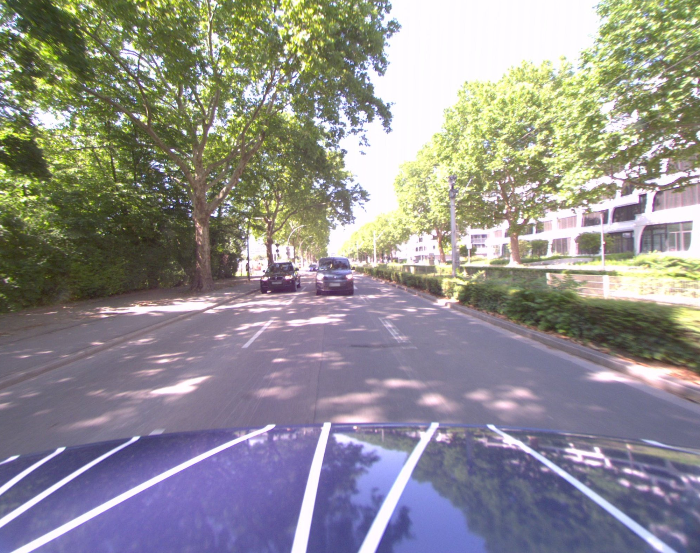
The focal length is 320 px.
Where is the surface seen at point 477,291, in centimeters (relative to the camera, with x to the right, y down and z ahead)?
(379, 44, 997)

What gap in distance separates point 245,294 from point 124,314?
7002mm

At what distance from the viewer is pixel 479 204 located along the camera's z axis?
4360cm

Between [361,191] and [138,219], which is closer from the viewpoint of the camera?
[138,219]

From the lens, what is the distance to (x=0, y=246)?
10167 mm

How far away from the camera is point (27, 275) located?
10.2 m

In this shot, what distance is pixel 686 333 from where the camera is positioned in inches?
167

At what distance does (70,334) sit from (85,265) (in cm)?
707

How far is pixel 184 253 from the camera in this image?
2225 centimetres

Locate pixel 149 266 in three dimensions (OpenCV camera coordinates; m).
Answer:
(-11.34, -0.57, 17.10)

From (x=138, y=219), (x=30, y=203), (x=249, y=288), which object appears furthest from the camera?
(x=249, y=288)

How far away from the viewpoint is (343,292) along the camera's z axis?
50.5 feet

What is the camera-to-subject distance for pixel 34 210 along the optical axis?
1081 centimetres

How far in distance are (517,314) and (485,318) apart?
134 centimetres

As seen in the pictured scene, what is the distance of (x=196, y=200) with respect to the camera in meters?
17.1

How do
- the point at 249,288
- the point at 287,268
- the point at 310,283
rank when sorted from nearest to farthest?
the point at 287,268 → the point at 249,288 → the point at 310,283

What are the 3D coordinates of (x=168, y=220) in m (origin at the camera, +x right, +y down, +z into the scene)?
(-10.46, -3.21, 17.44)

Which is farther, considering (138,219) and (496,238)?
(496,238)

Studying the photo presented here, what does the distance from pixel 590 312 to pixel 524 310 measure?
4.78 ft

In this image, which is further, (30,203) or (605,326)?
(30,203)

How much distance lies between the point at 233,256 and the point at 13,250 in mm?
22589

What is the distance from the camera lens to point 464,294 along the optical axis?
35.4 feet

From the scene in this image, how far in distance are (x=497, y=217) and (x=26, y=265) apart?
152 feet
